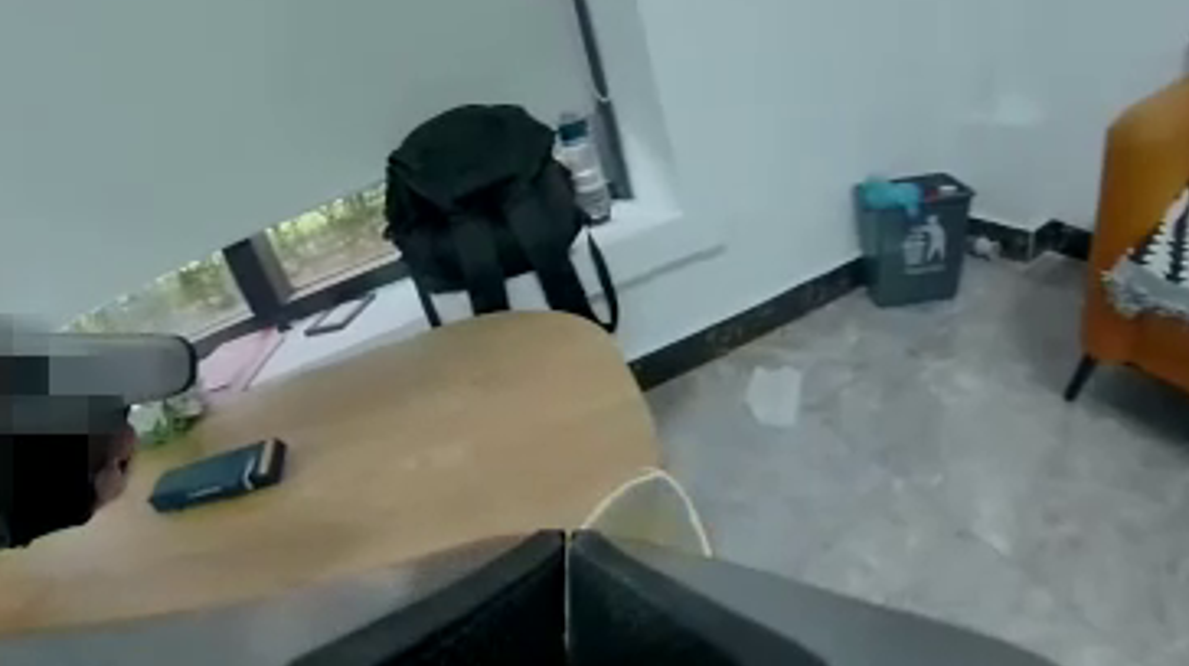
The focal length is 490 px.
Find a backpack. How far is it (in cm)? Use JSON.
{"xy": [481, 210], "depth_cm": 91.6}
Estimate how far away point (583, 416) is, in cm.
39.9
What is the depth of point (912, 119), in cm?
112.7
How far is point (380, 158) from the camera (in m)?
1.00
